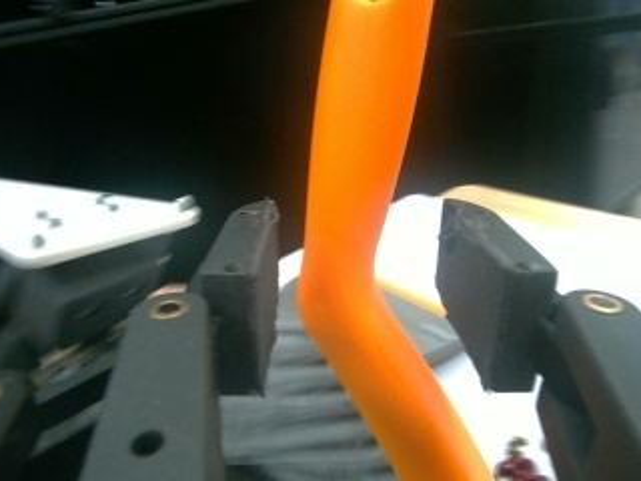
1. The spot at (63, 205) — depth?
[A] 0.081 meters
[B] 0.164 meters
B
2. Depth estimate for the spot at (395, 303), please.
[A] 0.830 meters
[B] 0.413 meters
B
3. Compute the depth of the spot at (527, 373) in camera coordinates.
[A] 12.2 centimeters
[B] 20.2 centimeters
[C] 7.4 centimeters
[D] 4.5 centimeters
C
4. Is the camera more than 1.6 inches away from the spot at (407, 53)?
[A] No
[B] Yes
B
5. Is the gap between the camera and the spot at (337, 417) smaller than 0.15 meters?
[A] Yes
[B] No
B
